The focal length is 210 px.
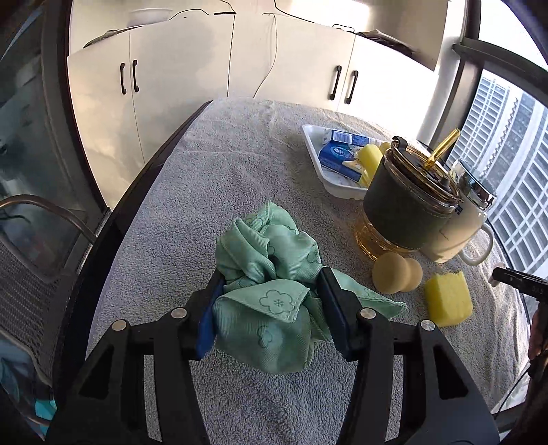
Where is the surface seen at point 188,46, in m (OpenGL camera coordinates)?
(-0.266, 0.553, -0.468)

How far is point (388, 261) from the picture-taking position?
170 mm

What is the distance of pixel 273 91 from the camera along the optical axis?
0.608 meters

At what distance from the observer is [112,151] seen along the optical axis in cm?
73.2

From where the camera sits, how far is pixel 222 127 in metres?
0.382

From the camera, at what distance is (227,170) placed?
0.931 ft

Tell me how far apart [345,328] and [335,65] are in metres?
0.728

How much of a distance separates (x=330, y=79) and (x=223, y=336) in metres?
0.736

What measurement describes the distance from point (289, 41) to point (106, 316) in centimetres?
74.7

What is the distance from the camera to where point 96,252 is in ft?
0.549

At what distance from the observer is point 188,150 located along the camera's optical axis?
0.311m

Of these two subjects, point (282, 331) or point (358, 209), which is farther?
point (358, 209)

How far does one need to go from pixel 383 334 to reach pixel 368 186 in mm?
264

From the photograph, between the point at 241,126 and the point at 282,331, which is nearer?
the point at 282,331

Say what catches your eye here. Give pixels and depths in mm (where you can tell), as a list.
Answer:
- sponge (448, 299)
- chair (34, 274)
- grey towel-covered table (223, 164): 289 mm
- crumpled green cloth (271, 274): 96 mm

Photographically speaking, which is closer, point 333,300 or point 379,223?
point 333,300

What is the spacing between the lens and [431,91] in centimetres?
53.0

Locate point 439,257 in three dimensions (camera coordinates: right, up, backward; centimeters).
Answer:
(21.9, -5.0, -20.7)
